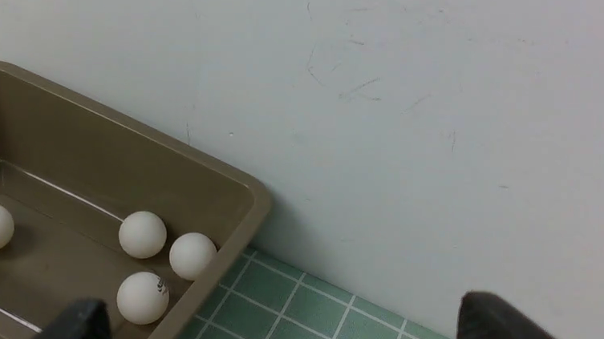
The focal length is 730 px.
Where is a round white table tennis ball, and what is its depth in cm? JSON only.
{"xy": [144, 290], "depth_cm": 55.5}
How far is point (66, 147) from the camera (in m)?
0.650
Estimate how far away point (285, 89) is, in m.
0.555
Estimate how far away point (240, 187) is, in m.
0.587
